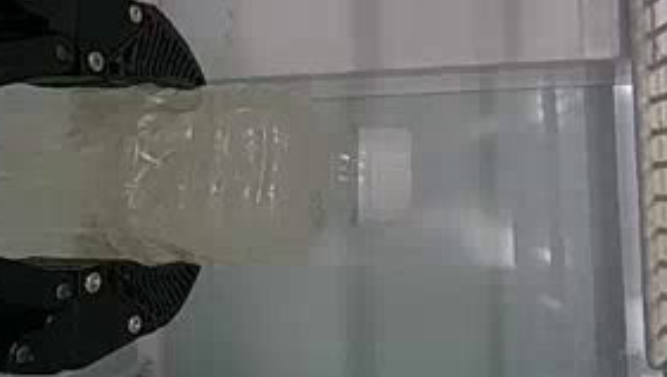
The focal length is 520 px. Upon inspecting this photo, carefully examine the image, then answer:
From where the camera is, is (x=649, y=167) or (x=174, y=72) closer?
(x=174, y=72)

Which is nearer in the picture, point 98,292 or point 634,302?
point 98,292

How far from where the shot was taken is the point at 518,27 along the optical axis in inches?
10.89

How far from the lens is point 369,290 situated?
0.302 metres

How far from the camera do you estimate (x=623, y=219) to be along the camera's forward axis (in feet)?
0.916

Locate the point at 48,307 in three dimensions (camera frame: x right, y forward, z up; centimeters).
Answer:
(-6.4, 12.1, -2.7)

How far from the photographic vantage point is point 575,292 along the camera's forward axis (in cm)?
28.3

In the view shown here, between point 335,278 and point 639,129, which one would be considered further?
point 335,278

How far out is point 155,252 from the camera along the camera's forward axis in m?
0.158

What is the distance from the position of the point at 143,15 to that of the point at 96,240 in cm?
6.7

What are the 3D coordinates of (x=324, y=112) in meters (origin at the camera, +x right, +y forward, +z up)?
(-0.005, 0.306, 0.045)

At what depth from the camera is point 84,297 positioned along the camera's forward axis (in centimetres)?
13.0

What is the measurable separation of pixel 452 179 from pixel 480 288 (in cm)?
6.4

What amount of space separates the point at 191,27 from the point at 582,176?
0.244 meters

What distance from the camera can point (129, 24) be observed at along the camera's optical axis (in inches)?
5.60

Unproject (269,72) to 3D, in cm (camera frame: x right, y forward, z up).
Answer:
(-3.7, 30.2, 6.8)

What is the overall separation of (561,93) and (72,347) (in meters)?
0.264

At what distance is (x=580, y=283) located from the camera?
0.927 feet

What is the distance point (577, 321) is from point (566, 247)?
0.136 ft

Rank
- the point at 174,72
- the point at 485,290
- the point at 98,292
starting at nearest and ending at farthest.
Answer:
the point at 98,292, the point at 174,72, the point at 485,290

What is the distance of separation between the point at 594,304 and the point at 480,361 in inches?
2.80

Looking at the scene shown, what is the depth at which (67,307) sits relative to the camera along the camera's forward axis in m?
0.126

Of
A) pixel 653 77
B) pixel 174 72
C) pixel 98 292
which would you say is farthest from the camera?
pixel 653 77
